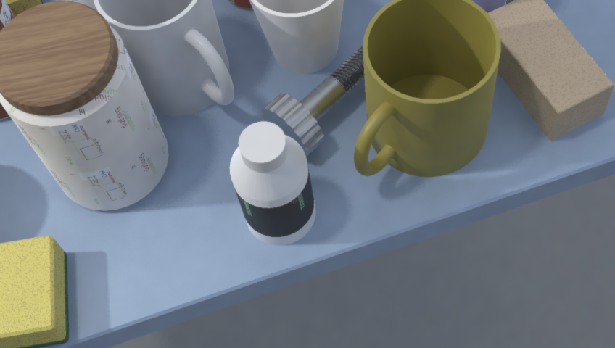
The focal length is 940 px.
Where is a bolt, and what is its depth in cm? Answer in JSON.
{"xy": [314, 104], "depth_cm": 68.5}
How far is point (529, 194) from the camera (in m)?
0.686
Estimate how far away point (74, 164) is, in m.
0.625
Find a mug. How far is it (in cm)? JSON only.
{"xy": [427, 69], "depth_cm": 71.6}
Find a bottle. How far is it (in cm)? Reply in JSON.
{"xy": [273, 184], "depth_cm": 60.0}
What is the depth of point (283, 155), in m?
0.590
